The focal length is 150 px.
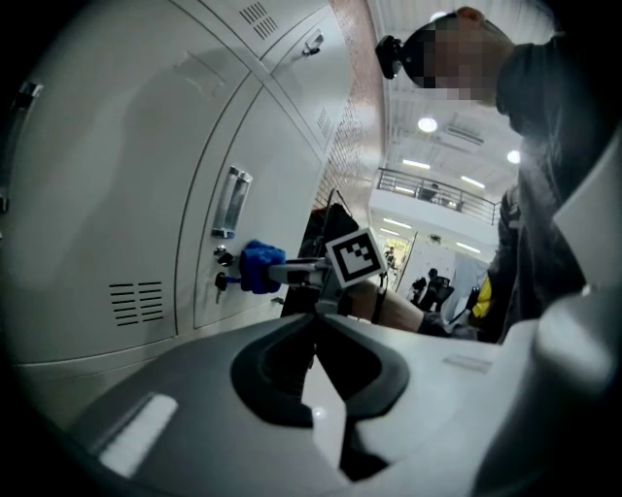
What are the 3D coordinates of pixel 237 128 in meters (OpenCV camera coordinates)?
(-0.100, -0.164, 0.156)

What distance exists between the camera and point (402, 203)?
333.5 cm

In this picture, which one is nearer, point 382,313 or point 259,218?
point 382,313

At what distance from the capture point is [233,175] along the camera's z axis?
0.600 ft

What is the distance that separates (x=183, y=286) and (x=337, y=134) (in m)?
1.60

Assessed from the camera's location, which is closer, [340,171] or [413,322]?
[413,322]

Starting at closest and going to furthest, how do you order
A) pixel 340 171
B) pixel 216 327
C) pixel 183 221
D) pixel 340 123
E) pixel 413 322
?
1. pixel 183 221
2. pixel 413 322
3. pixel 216 327
4. pixel 340 123
5. pixel 340 171

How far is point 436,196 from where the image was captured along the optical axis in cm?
317.2

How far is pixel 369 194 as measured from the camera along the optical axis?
137.02 inches

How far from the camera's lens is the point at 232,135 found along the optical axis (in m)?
0.15

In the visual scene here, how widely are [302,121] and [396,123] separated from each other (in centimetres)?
471.3

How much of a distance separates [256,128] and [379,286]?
0.998 feet

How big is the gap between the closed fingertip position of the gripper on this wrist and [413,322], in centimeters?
16.6

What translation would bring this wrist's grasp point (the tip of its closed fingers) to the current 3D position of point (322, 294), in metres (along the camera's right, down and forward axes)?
(0.008, 0.011, 0.087)

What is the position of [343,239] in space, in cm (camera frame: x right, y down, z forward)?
(4.3, -1.2, 18.9)

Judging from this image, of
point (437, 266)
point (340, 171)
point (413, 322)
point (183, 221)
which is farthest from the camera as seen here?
point (437, 266)

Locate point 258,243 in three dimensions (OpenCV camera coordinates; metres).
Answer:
(-0.095, -0.009, 0.257)

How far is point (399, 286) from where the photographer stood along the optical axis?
2.85 metres

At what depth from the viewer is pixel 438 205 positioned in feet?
9.74

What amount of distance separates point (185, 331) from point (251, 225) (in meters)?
0.21

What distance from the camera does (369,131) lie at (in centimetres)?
203.7

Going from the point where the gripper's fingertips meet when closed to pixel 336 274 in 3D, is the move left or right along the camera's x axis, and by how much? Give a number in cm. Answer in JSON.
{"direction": "right", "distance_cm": 2.6}

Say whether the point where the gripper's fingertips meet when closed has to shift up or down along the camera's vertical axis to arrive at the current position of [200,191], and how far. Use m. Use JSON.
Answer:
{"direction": "up", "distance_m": 0.123}

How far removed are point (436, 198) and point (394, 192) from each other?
1.21 meters

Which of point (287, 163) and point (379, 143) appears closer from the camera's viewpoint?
point (287, 163)

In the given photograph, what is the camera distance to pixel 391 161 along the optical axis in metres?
3.87

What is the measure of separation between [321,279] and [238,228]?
0.15 m
